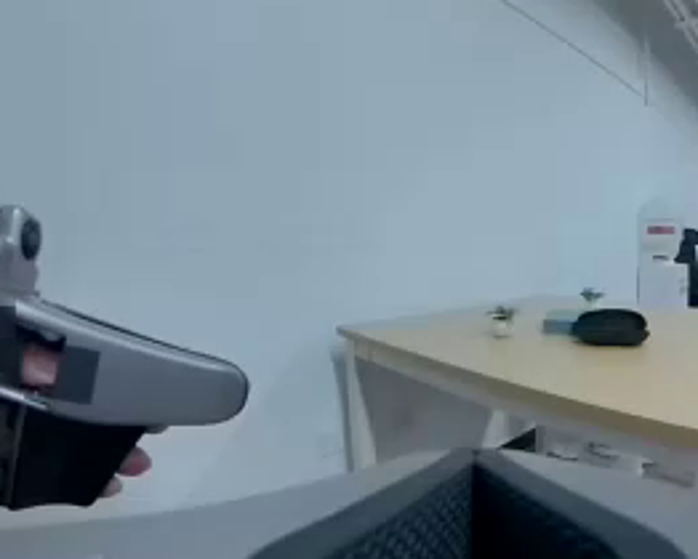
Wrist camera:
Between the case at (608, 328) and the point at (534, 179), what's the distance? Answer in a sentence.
The Euclidean distance from the case at (608, 328) to the point at (534, 179) measures 45.6 in.
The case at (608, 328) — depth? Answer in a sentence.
By my estimate, the case at (608, 328) is 29.6 in from the camera.
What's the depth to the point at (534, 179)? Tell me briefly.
The camera depth at the point at (534, 179) is 66.9 in.
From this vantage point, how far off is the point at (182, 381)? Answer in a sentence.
Looking through the camera, the point at (182, 381) is about 5.5 in away.
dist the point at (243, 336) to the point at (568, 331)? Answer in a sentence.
The distance separating the point at (243, 336) and the point at (568, 331) is roughly 34.3 in.
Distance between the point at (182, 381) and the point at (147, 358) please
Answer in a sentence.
The point at (182, 381) and the point at (147, 358) are 0.6 in apart.
